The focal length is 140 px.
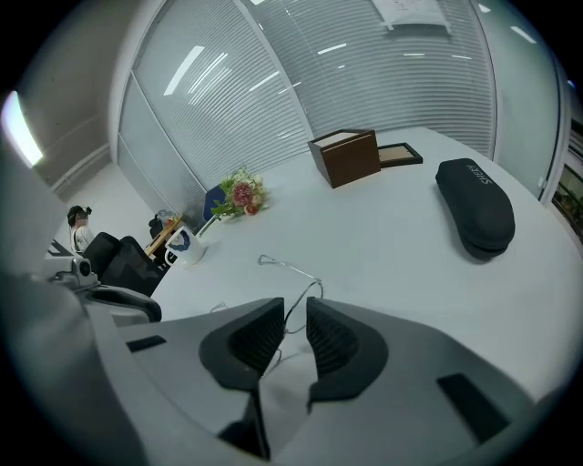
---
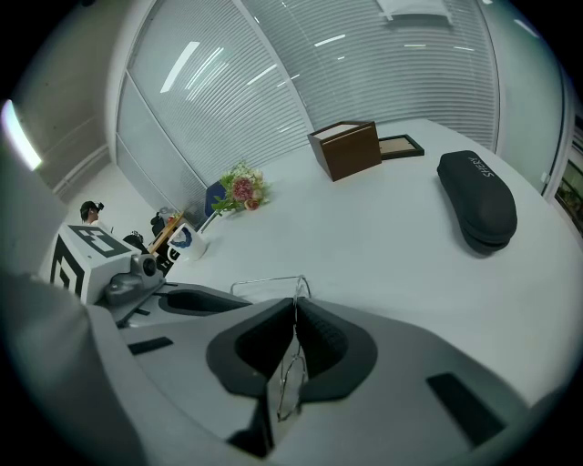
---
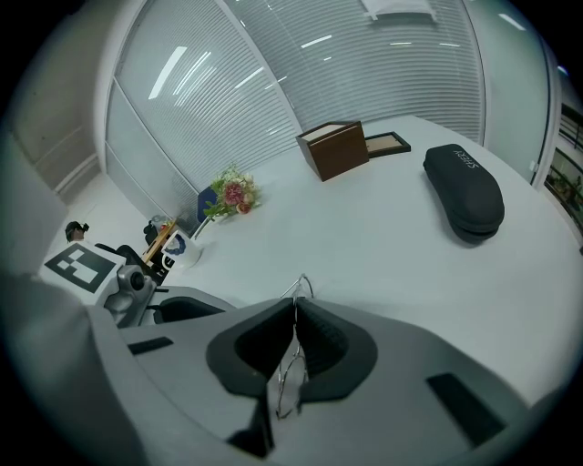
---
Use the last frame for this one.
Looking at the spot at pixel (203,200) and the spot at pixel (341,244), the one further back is the spot at pixel (203,200).
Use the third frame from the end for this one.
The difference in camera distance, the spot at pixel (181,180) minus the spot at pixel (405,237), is 104.6 centimetres.
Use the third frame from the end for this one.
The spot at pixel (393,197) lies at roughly 20.3 centimetres from the camera.
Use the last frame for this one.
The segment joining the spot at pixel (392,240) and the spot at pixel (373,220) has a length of 4.2 centimetres.
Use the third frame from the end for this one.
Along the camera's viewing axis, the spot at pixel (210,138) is 78.3 centimetres out.
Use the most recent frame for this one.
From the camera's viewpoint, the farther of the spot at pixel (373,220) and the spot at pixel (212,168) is the spot at pixel (212,168).
